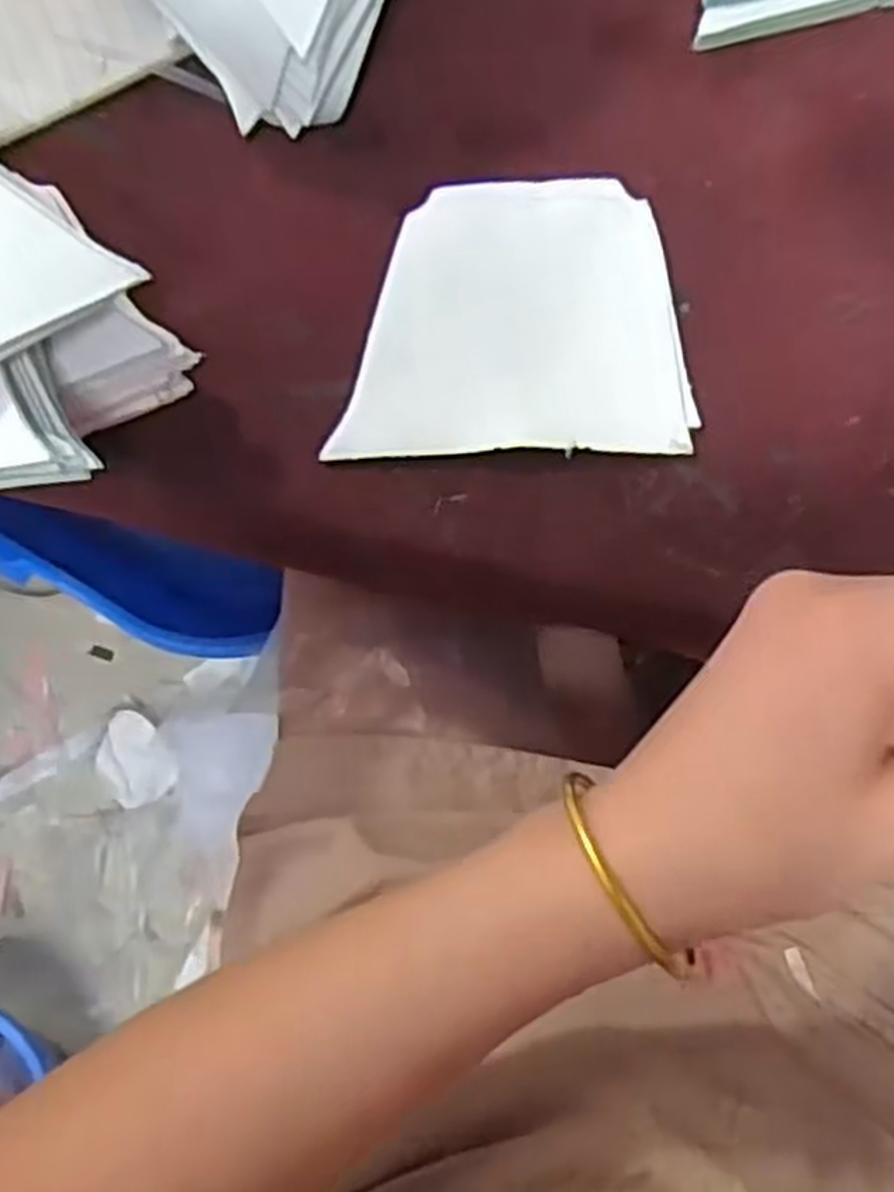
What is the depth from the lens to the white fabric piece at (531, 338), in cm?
33.6
